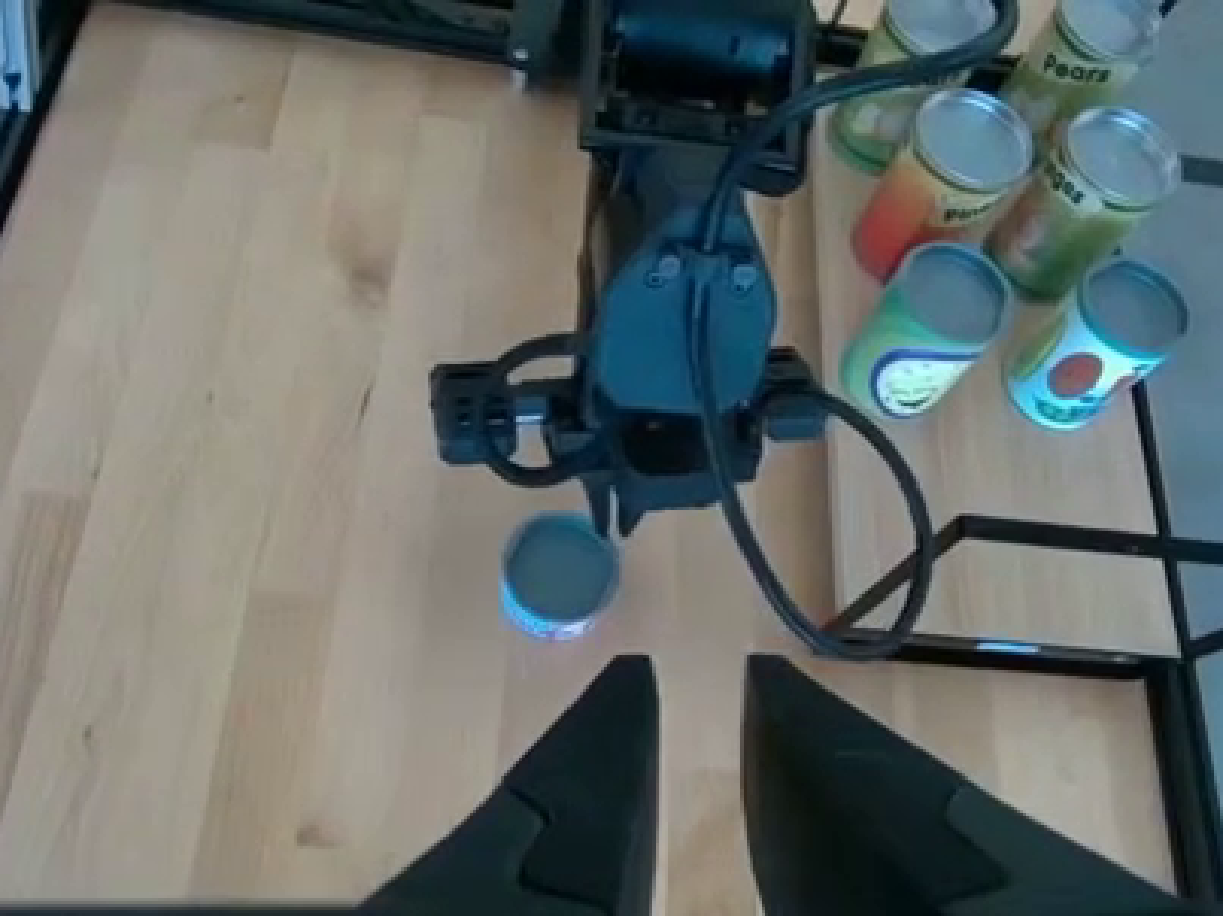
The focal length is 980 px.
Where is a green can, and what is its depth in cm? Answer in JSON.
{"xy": [936, 323], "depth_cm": 51.0}
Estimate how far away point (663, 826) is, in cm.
51.7
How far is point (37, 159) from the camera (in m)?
0.62
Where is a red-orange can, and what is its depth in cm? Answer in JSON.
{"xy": [954, 171], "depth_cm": 53.4}
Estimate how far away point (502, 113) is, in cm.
69.2
